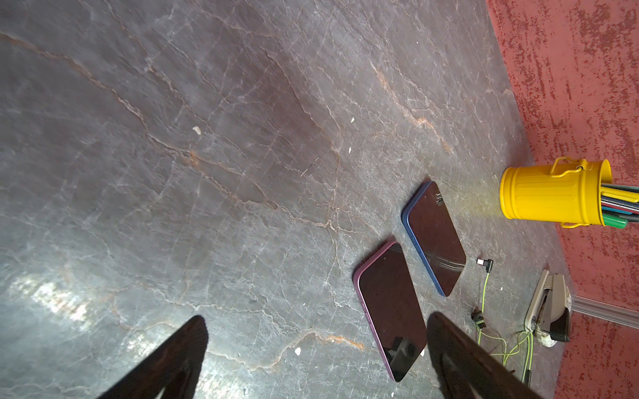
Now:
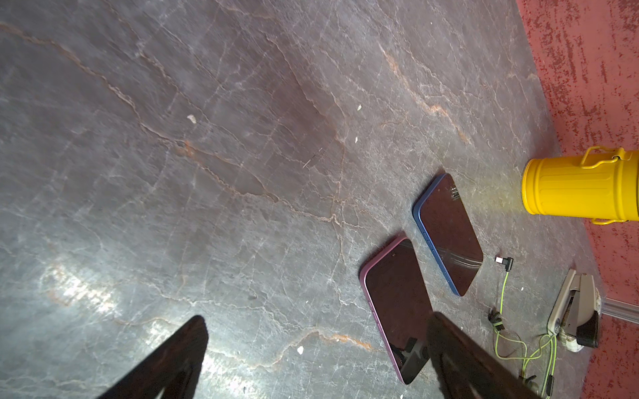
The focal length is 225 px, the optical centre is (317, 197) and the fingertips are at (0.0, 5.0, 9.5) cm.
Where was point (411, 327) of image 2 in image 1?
[400, 327]
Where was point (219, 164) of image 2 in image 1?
[222, 173]
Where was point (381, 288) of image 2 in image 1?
[373, 290]
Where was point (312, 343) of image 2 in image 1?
[309, 344]
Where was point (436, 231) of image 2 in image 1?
[423, 235]
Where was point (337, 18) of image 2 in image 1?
[332, 37]
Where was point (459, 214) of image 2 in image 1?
[444, 219]
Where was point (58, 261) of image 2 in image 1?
[66, 268]
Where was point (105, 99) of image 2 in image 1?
[114, 112]
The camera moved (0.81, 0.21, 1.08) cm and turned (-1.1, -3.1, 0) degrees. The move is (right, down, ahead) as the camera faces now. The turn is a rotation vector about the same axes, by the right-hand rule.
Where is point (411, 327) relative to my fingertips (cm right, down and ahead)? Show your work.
In image 1: (400, 327)
Lens distortion: small
With the camera's turn undone = (400, 327) rotated by (1.1, 3.1, 0) degrees = (413, 324)
Parallax in y = 324 - 327 = -3 px, too small to triangulate
Estimated depth ≈ 24.4 cm
Right of the camera ≈ 10.3 cm
Down from the camera ≈ 13.2 cm
From the fingertips = (right, down, depth) - fingertips = (10.3, 13.2, 24.4) - (0.0, 5.0, 9.5) = (10.3, 8.2, 14.9) cm
Would closing now pinch that exact spot? no
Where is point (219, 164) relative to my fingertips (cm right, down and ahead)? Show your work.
In image 1: (222, 173)
Lens distortion: small
With the camera's turn undone = (222, 173) rotated by (1.1, 3.1, 0) degrees = (236, 169)
Parallax in x = 236 - 219 = 17 px
Pixels from centre = 236 - 317 = -81 px
Depth = (focal length × move right - pixels from centre × move ahead) / parallax = (225 × 0.81 - (-81) × 1.08) / 17 = (182.25 - (-87.48)) / 17 = 269.73 / 17 = 15.9 cm
Right of the camera ≈ -7.0 cm
Down from the camera ≈ -2.2 cm
From the fingertips = (right, down, depth) - fingertips = (-7.0, -2.2, 15.9) - (0.0, 5.0, 9.5) = (-7.0, -7.2, 6.4) cm
Would closing now pinch that exact spot? no
